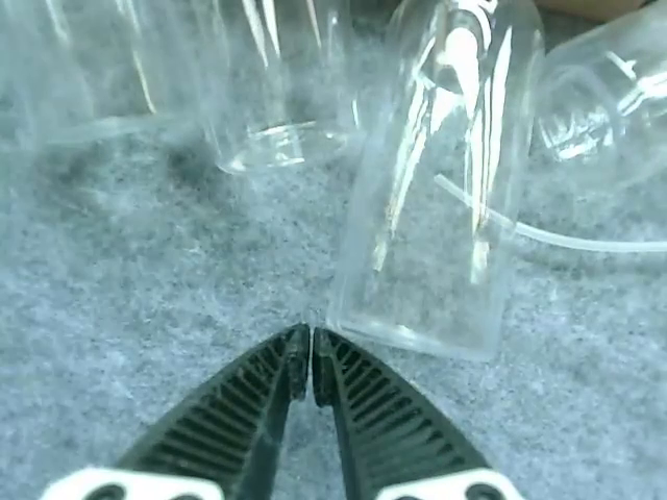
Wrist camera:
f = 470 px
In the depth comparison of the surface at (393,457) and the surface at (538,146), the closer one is the surface at (393,457).
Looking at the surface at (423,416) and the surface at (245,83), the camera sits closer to the surface at (423,416).
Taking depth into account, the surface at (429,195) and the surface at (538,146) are 38 mm apart.
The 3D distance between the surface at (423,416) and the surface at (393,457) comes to 13 mm.
